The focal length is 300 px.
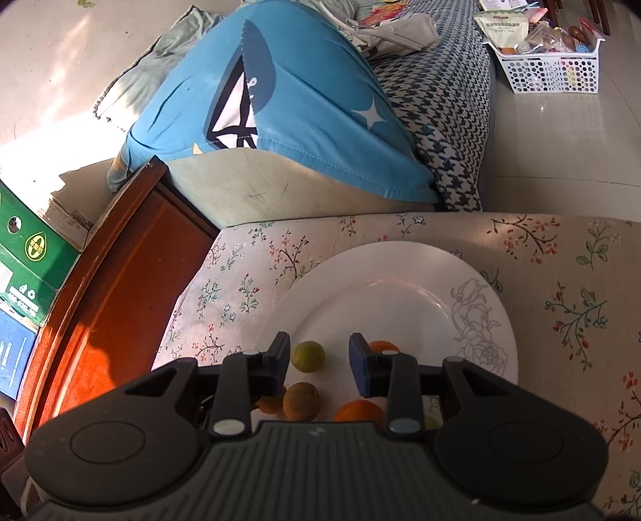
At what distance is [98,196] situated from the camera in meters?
0.579

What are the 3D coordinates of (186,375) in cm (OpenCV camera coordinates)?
(-3.8, 3.1, 7.7)

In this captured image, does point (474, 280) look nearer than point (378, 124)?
Yes

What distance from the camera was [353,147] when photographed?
0.211 meters

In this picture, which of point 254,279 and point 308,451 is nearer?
point 308,451

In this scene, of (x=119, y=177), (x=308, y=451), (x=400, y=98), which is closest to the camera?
(x=308, y=451)

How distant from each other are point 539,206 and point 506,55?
528 millimetres

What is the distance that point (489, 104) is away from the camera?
1.752ft

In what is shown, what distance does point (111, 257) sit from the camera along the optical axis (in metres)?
0.324

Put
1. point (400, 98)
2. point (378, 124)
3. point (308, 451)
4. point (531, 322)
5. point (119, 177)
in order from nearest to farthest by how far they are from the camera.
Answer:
point (308, 451)
point (531, 322)
point (378, 124)
point (400, 98)
point (119, 177)

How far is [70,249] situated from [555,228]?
0.472 m

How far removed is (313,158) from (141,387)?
8.15 inches

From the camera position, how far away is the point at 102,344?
318 mm

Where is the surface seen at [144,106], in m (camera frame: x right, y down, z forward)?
(-0.358, -0.341, 0.477)

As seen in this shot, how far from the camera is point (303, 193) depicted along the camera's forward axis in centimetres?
28.8

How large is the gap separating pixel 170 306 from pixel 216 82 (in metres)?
0.316

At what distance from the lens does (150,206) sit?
0.363 metres

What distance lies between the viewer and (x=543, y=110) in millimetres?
630

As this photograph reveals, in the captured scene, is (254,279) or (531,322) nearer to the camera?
(531,322)

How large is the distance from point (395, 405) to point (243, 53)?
0.732 ft

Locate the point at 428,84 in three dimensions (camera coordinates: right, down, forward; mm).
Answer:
(150, -249, 326)

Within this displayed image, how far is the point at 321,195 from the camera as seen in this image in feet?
0.913

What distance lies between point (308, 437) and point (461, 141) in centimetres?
43.6
